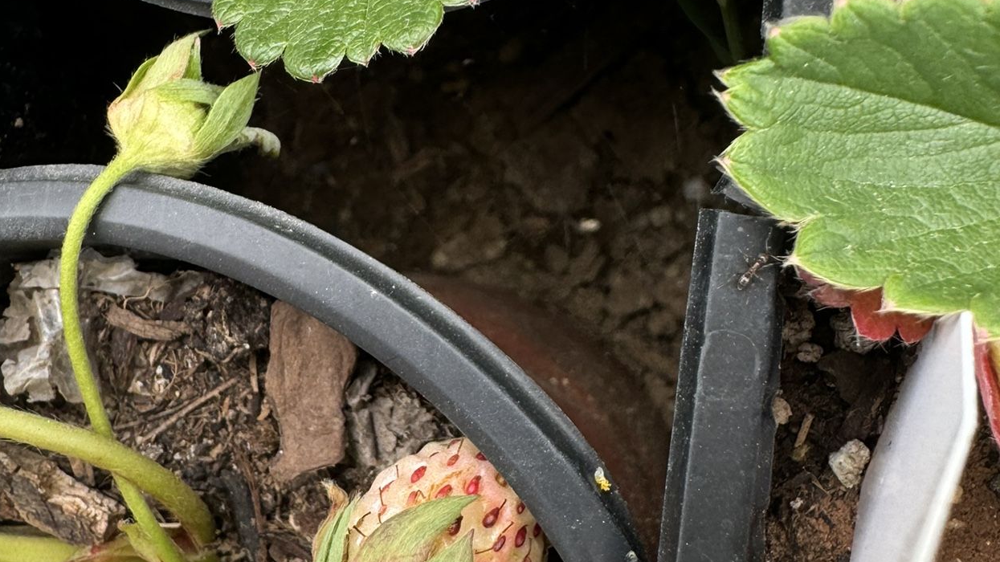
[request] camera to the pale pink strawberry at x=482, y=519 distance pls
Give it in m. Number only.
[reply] 0.158
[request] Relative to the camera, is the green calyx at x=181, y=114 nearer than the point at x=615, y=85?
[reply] Yes
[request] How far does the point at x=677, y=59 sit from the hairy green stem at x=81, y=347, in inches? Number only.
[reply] 3.6
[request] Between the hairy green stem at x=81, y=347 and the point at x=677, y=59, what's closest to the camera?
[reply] hairy green stem at x=81, y=347
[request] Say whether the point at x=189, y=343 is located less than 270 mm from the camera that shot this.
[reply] Yes
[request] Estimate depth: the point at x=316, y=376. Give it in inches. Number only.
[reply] 7.0
